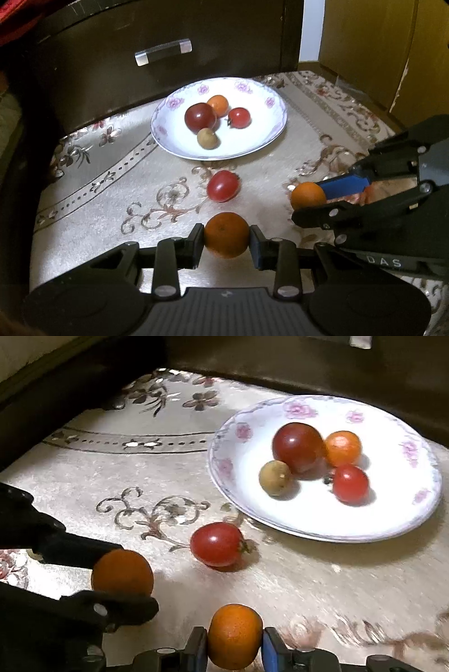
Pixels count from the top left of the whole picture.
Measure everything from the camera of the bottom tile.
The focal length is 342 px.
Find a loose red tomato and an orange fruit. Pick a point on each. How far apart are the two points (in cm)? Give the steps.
Loose red tomato: at (218, 544), depth ~ 20.6 cm
Orange fruit: at (122, 573), depth ~ 16.6 cm
Gap across the image ~ 4.9 cm
Depth gap = 20.6 - 16.6 = 4.0 cm
Distance = sqrt(gap across the image**2 + depth gap**2) = sqrt(4.9**2 + 4.0**2) = 6.3 cm
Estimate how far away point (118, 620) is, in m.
0.15
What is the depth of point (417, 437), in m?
0.25
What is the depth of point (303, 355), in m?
0.31
